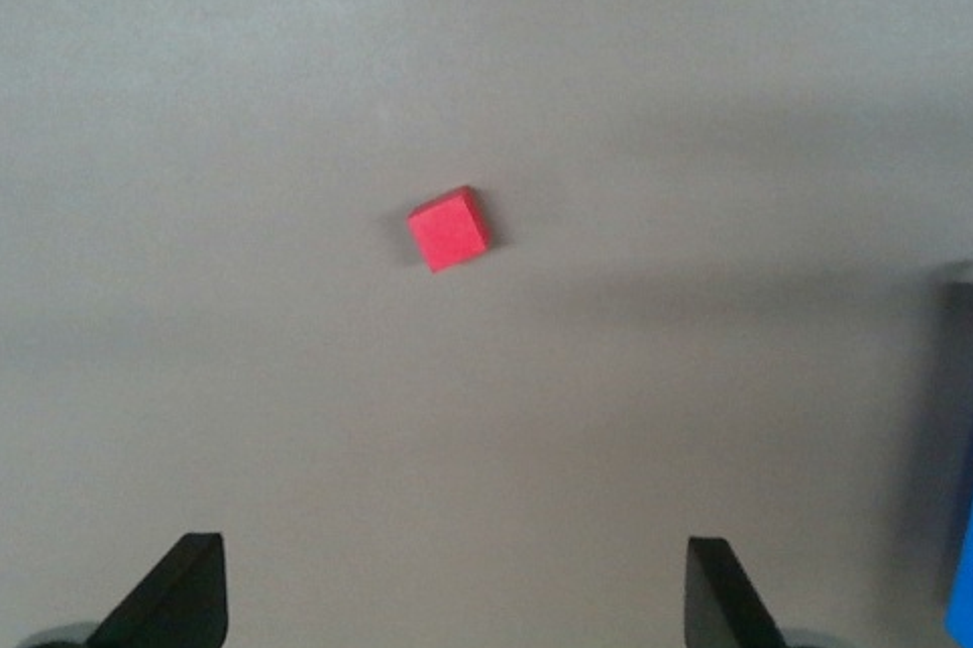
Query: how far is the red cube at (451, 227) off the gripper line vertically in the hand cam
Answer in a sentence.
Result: In the gripper frame, the red cube at (451, 227)'s up/down displacement from the approach line is 2.9 in up.
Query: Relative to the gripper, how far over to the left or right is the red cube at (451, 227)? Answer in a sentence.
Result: Relative to the jaws, the side-to-side position of the red cube at (451, 227) is 0.8 in to the left.
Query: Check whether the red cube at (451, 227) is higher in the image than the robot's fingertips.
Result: Yes.
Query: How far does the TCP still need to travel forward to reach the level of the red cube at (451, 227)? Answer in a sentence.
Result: In the gripper's forward direction, the gap from the tips to the red cube at (451, 227) measures 10.9 in.
